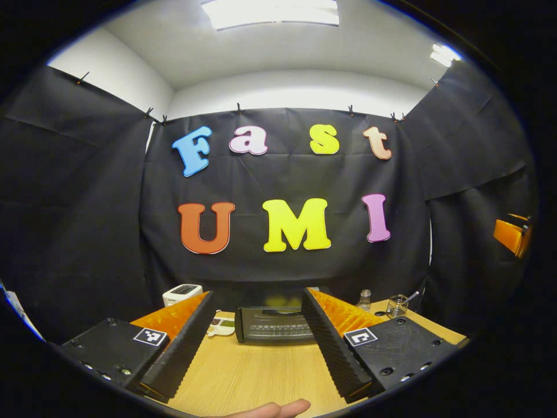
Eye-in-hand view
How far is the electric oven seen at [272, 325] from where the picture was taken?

18.8 in, roughly.

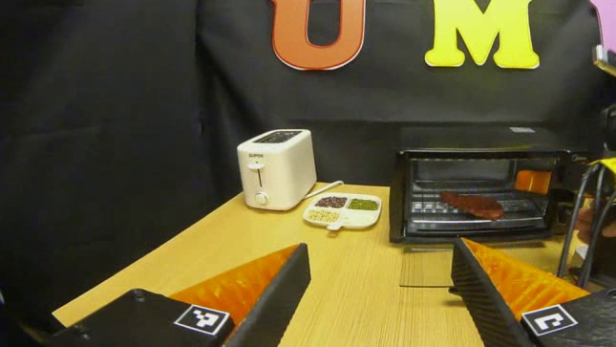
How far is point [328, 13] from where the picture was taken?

28.2 in, roughly.

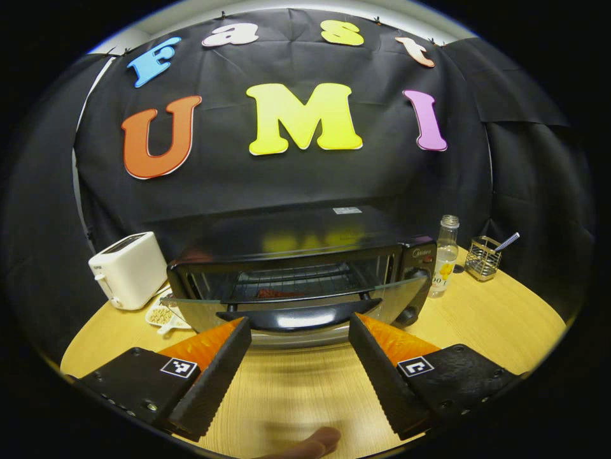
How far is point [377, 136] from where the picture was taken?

21.1 in, roughly.

